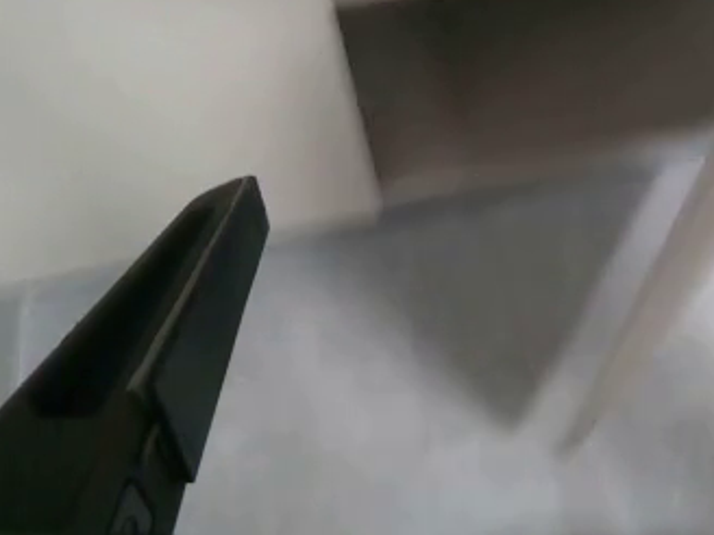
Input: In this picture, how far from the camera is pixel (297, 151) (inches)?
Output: About 26.0 inches
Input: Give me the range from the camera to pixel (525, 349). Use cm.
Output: About 80.0 centimeters
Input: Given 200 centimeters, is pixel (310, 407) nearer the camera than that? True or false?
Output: True
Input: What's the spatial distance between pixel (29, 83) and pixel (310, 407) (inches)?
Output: About 17.0 inches
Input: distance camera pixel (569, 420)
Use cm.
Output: About 76.3 centimeters
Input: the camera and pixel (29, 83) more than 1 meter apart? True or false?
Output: False
